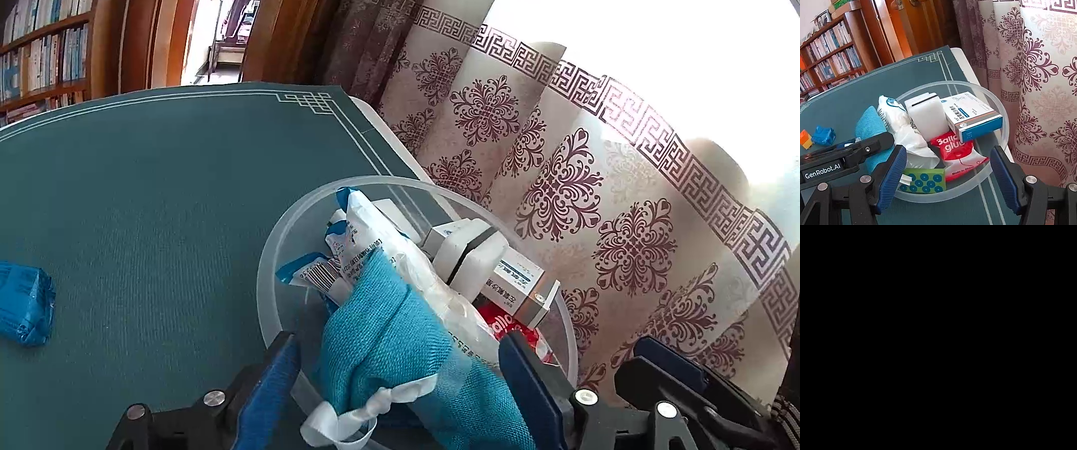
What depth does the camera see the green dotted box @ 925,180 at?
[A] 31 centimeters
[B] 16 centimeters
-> [B]
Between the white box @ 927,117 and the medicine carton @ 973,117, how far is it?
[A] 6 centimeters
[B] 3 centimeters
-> [A]
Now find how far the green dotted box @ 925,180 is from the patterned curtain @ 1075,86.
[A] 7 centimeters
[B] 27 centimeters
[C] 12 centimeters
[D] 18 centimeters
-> [B]
